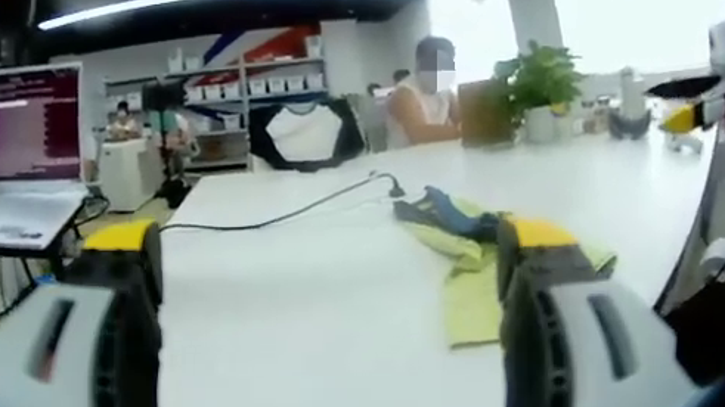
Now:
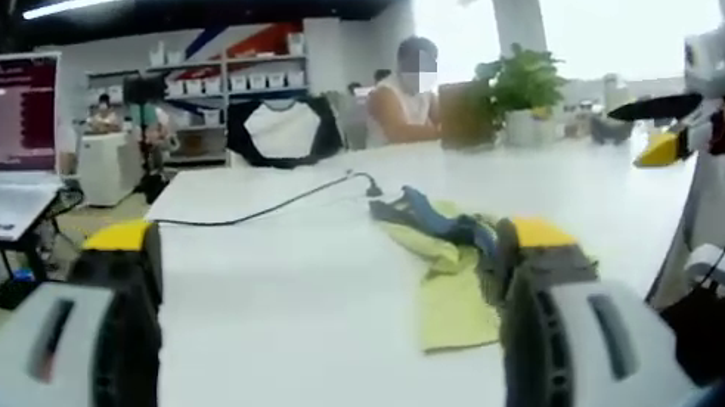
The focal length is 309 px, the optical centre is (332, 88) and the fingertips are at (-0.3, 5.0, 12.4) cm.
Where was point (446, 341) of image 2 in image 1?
[470, 336]
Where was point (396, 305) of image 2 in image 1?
[417, 304]
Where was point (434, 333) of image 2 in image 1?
[458, 329]
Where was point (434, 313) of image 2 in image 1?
[458, 310]
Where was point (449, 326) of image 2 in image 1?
[472, 322]
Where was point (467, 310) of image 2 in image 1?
[488, 306]
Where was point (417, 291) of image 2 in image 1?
[441, 289]
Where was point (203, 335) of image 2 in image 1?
[210, 336]
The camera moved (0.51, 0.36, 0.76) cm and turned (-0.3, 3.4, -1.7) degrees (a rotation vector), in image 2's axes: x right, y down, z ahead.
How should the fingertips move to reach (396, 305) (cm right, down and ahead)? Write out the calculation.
Match in image 1: (417, 304)
Lens distortion: too large to triangulate
Depth by eye ≈ 27.0 cm
Right of the camera ≈ 7.0 cm
Down from the camera ≈ 23.8 cm
Offset = (right, down, depth) - fingertips = (7.0, 23.8, 27.0) - (-0.3, 5.0, 12.4) = (7.3, 18.8, 14.6) cm
Between the fingers? no
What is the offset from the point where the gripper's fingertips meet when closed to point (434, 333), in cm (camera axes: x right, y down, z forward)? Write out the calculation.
Match in image 1: (458, 329)
Lens distortion: too large to triangulate
Depth by eye ≈ 20.9 cm
Right of the camera ≈ 9.6 cm
Down from the camera ≈ 23.0 cm
Offset = (right, down, depth) - fingertips = (9.6, 23.0, 20.9) - (-0.3, 5.0, 12.4) = (9.9, 18.0, 8.5) cm
Between the fingers? no
